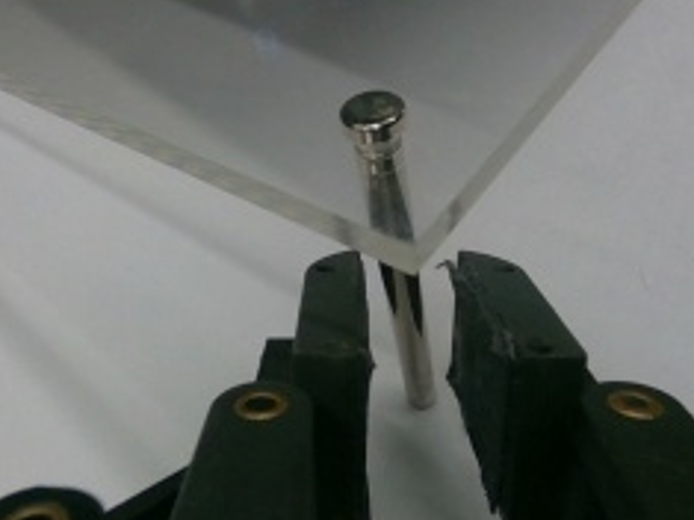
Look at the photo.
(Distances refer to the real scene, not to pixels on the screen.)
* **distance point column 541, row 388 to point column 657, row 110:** 5.4 inches
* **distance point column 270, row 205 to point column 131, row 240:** 1.3 inches
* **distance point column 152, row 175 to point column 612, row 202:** 4.6 inches
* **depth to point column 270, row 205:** 6.3 inches
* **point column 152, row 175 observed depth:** 6.5 inches
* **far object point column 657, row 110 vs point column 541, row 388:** Point column 657, row 110
